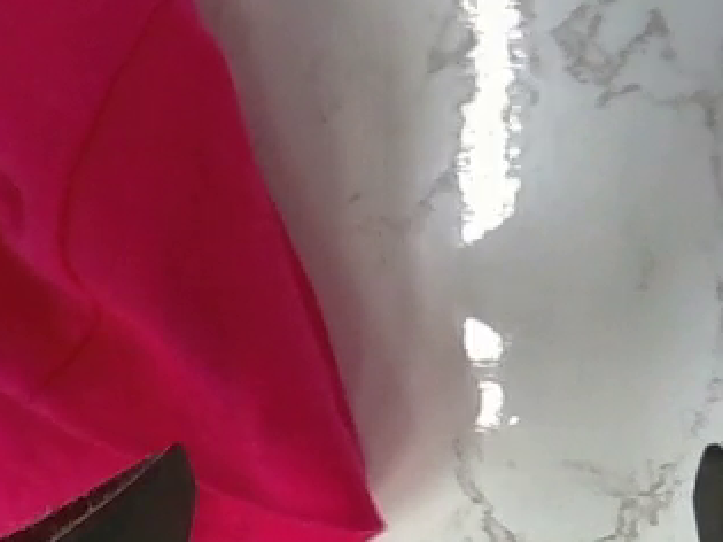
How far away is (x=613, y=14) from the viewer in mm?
161

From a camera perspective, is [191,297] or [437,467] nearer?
[191,297]

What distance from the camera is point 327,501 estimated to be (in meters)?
0.18

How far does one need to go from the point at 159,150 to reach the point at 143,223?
0.01 metres

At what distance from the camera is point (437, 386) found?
196mm

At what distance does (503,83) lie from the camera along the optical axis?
0.568ft

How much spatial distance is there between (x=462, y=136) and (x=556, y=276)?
0.110 feet

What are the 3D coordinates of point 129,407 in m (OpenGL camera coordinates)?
(-0.046, -0.028, -0.184)

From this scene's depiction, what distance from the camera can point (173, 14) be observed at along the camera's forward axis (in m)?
0.17

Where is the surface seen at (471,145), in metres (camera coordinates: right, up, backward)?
(0.022, 0.025, -0.179)

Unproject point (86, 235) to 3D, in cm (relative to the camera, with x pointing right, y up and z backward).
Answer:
(-5.1, 0.6, -17.5)

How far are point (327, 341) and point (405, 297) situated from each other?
21mm

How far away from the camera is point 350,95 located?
7.42 inches

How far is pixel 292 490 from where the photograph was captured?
182 millimetres

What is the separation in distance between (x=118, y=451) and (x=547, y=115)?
0.11m

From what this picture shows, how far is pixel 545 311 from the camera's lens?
180mm

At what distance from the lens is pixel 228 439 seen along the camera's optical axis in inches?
7.03

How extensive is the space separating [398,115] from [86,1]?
0.06 metres

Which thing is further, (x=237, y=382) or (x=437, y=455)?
(x=437, y=455)

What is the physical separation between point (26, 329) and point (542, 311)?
10.5 centimetres
